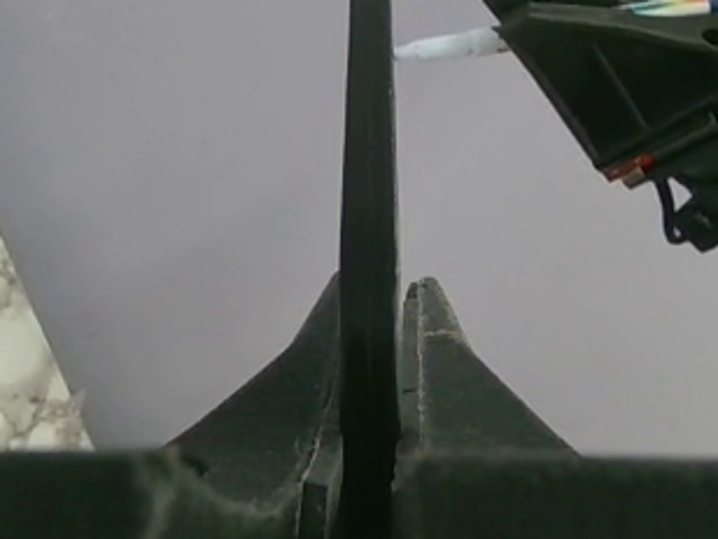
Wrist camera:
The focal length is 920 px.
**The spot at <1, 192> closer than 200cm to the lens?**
Yep

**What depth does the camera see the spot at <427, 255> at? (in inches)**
29.6in

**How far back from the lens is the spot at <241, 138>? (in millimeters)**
733mm

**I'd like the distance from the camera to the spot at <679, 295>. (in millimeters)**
753mm

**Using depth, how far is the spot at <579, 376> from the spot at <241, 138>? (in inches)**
13.5in

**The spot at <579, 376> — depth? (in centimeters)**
77.4cm

